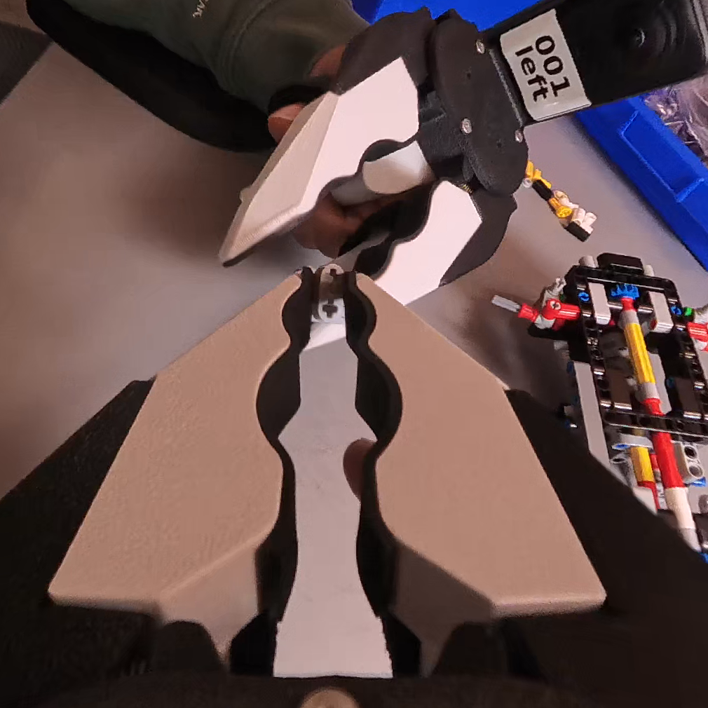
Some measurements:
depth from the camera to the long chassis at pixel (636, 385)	26.5 cm
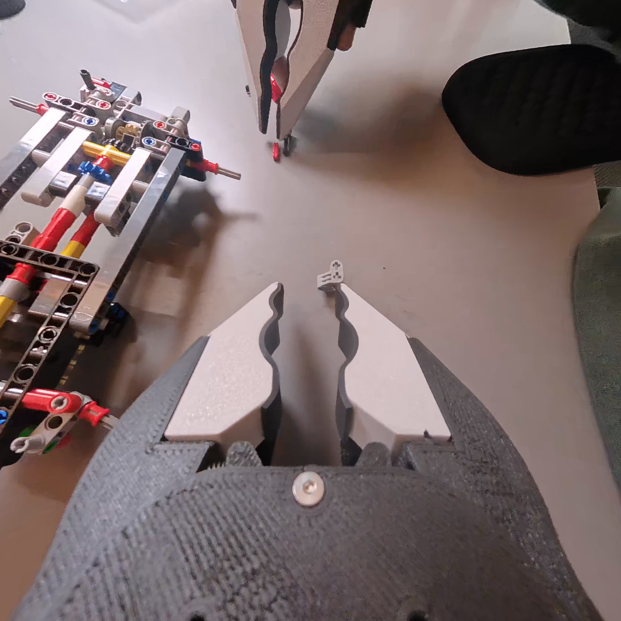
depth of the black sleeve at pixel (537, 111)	21.1 cm
